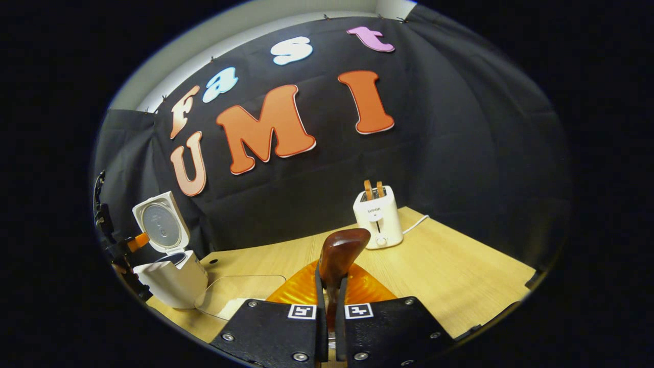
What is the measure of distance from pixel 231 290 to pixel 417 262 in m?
0.60

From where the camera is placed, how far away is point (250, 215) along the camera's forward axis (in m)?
0.68

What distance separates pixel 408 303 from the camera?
0.06 meters

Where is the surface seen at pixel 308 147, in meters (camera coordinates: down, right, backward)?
(-0.172, -0.076, -0.599)

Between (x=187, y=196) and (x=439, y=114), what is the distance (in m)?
1.30

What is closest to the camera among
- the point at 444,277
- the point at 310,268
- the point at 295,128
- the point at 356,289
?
the point at 356,289

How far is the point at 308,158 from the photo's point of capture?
2.010 feet

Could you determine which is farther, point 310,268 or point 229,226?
point 229,226

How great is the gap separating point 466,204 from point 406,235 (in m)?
0.32

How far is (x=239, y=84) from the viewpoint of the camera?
525mm

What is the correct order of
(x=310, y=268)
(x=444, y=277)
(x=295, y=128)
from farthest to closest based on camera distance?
1. (x=295, y=128)
2. (x=444, y=277)
3. (x=310, y=268)

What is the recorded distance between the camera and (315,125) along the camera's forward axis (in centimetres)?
57.6

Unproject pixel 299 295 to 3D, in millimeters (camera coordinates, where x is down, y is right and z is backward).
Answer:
(73, -17, -79)

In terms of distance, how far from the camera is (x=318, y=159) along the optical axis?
0.61 meters

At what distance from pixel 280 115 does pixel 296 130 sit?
9.6 centimetres

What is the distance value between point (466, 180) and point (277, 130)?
30.62 inches

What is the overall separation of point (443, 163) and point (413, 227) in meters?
0.32

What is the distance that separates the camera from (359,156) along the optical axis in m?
0.61

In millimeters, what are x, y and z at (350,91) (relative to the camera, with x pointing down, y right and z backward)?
(-431, 85, -538)

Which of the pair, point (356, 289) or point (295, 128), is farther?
point (295, 128)

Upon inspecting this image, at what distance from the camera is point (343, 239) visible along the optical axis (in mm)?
91

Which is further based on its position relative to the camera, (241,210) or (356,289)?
(241,210)

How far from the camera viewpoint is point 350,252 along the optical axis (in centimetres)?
9.2
